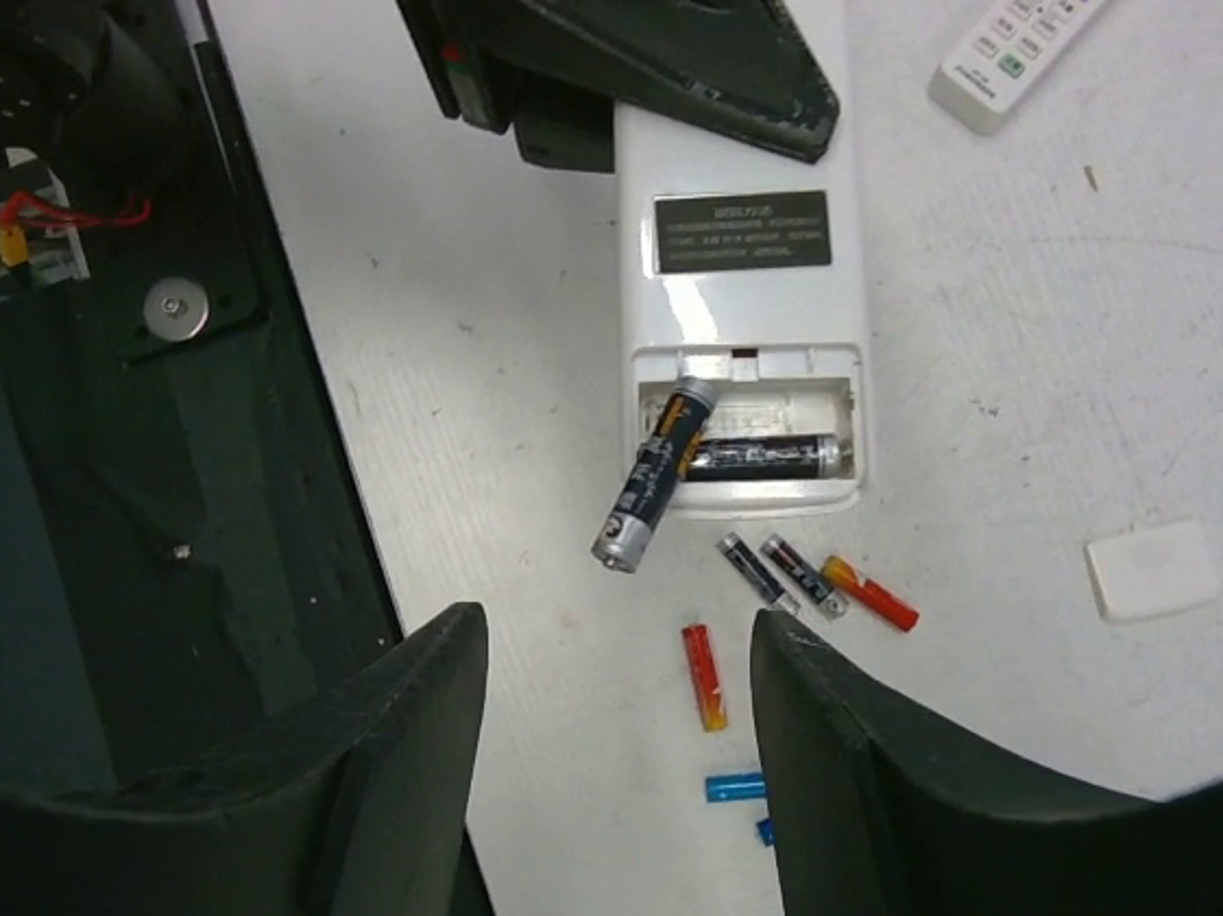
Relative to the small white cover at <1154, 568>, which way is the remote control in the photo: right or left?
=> left
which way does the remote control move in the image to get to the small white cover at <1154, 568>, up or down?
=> down
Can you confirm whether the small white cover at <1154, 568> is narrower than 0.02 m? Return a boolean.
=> False
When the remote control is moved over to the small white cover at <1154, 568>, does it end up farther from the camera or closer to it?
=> farther
